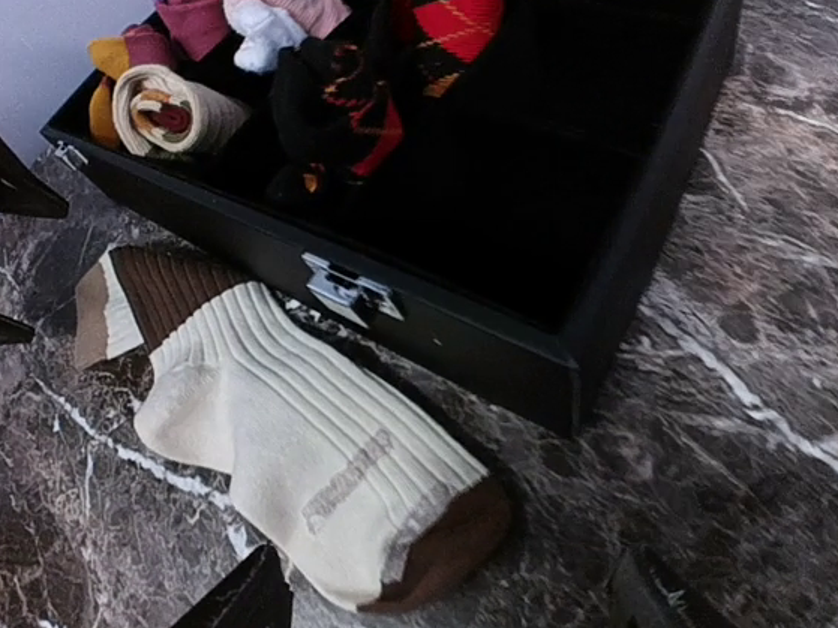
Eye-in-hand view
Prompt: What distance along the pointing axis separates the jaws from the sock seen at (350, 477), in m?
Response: ~0.071 meters

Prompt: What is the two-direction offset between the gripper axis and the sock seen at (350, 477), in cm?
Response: left by 3.7 centimeters, then down by 4.0 centimeters

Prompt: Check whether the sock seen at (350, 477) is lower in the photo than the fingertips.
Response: no

